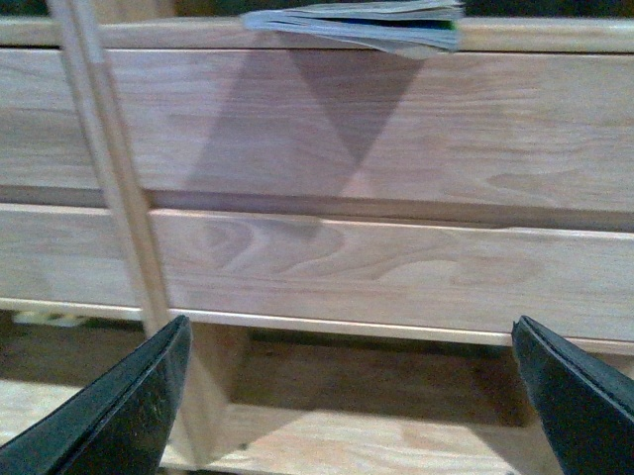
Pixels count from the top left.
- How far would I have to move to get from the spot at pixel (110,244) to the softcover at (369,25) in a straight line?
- 377 mm or so.
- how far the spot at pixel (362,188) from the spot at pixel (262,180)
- approx 100 mm
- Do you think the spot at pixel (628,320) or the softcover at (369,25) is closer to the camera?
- That would be the softcover at (369,25).
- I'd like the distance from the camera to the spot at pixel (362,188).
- The spot at pixel (362,188) sits about 390 mm away.
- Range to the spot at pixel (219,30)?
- 325 mm, roughly.
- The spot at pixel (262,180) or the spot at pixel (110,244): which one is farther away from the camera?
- The spot at pixel (110,244) is the farther one.
